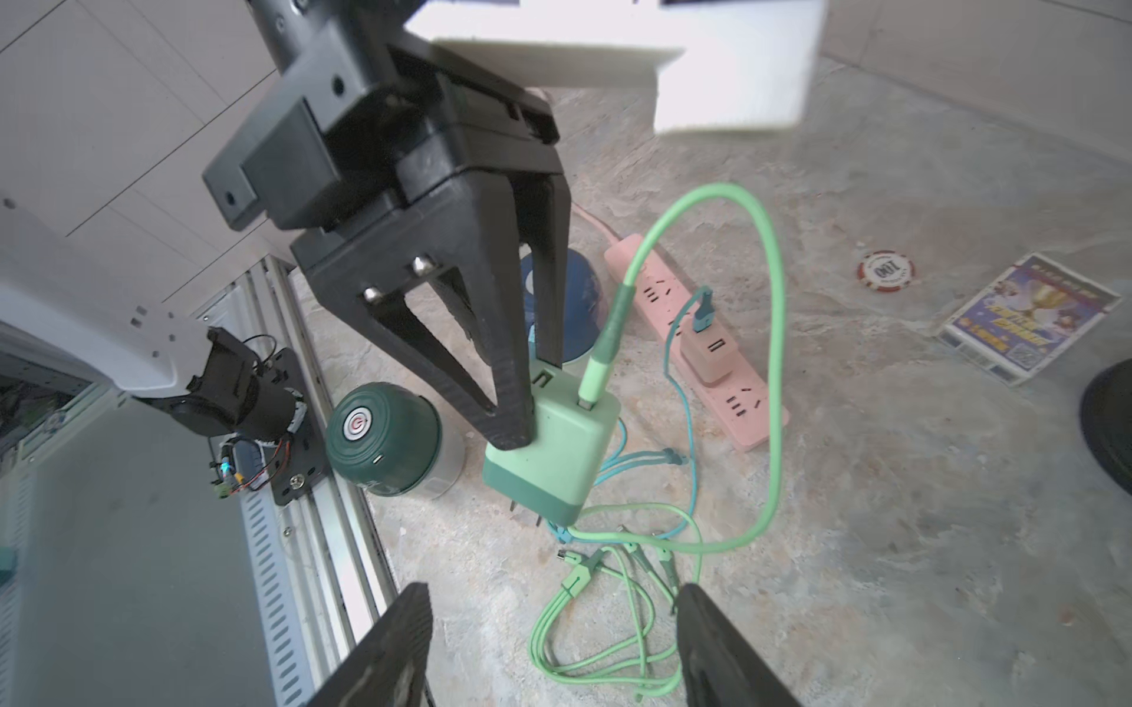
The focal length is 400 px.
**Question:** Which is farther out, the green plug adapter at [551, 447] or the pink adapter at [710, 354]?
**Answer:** The pink adapter

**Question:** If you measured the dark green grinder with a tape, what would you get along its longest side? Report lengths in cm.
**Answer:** 12.4 centimetres

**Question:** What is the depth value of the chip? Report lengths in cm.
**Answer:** 35.5 centimetres

